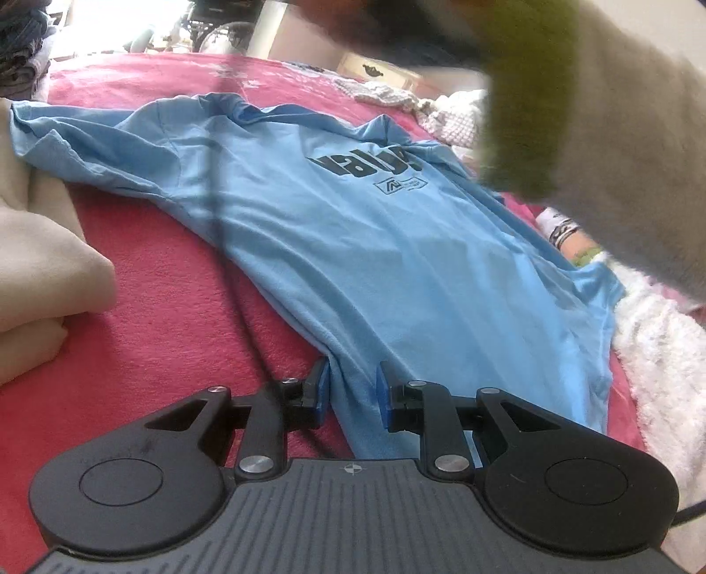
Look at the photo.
Given the spot at pixel [270, 97] and the spot at pixel [439, 215], the farther one from the lens is the spot at pixel [270, 97].
Given the spot at pixel [230, 372] and the spot at pixel [237, 418], the farther one from the lens is the spot at pixel [230, 372].
Given the spot at pixel [372, 42] and the spot at pixel [197, 224], the farther one from the lens is the spot at pixel [197, 224].
The distance from the camera to the spot at pixel [191, 232] is 0.178 m.
Going straight from the spot at pixel [372, 42] to the spot at pixel [439, 215] covers 0.225 m.
